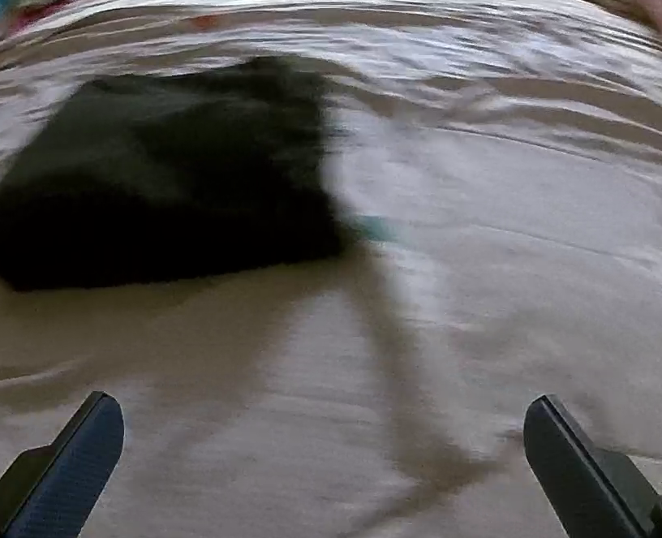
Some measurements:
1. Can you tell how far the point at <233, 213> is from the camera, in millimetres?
~231 mm
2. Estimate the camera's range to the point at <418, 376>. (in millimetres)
~184 mm
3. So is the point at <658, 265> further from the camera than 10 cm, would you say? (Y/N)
Y
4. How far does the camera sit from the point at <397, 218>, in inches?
~10.6 in
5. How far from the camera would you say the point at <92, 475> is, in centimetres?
~8.9 cm
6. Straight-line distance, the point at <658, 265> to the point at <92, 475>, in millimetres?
~273 mm
